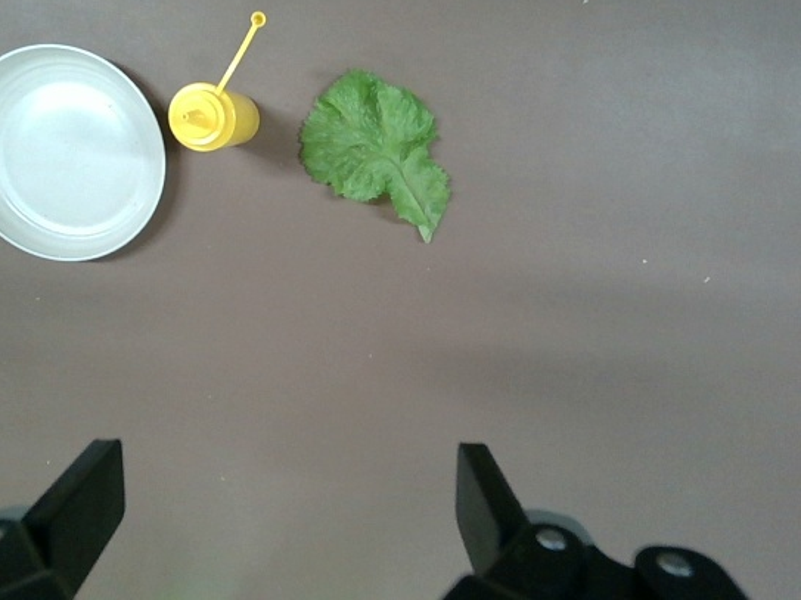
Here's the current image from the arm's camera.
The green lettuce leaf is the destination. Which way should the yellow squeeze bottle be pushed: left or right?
Right
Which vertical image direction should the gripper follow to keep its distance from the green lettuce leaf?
Down
